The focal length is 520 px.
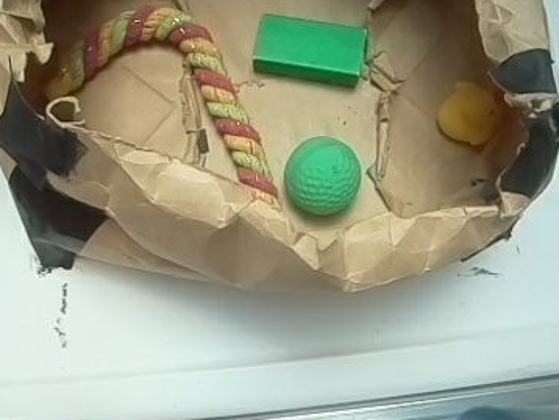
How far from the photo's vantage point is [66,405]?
0.267 m

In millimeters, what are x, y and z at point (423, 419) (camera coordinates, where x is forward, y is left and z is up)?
(279, -81, -115)

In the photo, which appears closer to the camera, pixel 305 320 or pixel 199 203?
pixel 199 203

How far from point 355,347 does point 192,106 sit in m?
0.165

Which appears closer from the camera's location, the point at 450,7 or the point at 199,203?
the point at 199,203

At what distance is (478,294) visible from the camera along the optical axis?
29.2 centimetres

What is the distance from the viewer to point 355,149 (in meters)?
0.304

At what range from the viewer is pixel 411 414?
0.279 meters

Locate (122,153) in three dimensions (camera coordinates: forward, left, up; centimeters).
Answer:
(19.3, 5.9, 2.2)

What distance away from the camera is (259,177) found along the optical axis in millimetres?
291

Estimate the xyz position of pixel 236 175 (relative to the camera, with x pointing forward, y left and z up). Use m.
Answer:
(0.296, 0.024, 0.020)

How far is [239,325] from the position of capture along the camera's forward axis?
0.919ft

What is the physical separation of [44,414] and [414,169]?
9.89 inches

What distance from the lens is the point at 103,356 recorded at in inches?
10.76

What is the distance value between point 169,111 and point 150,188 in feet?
0.404

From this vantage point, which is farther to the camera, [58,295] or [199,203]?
[58,295]

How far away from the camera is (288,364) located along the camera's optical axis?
278mm

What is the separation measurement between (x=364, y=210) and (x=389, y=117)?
0.056 meters

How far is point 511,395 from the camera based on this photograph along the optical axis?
0.285 m

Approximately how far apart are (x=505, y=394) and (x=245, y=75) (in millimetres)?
234

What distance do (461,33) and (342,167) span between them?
11.2 centimetres
